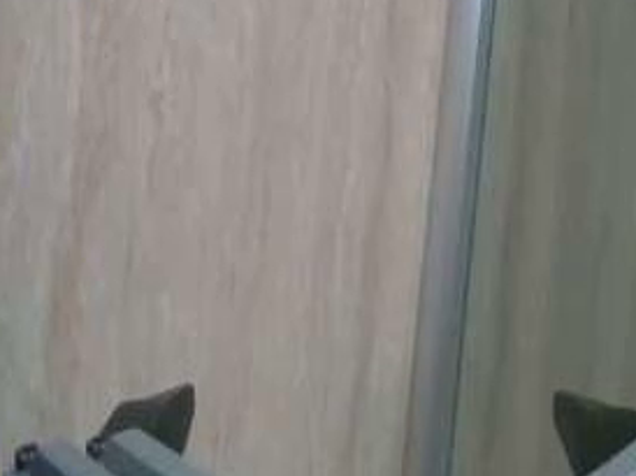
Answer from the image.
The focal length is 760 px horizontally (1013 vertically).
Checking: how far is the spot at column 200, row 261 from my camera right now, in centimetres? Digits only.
63.8

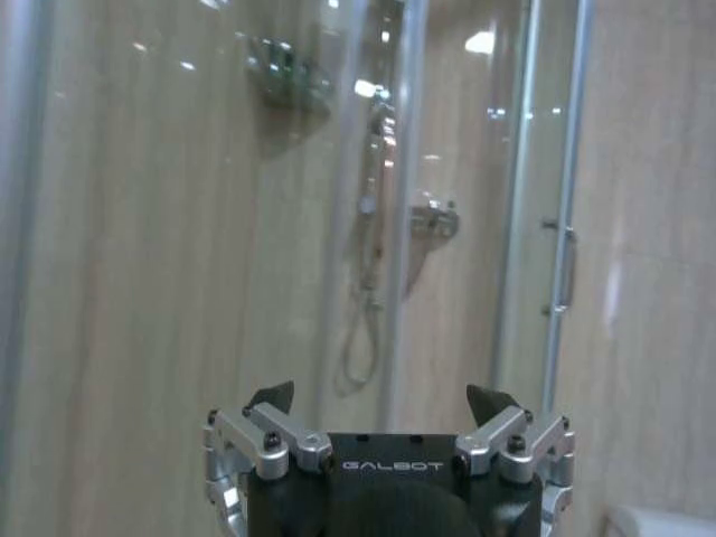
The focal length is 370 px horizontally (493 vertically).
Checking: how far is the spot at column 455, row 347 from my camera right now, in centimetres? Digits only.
119.3

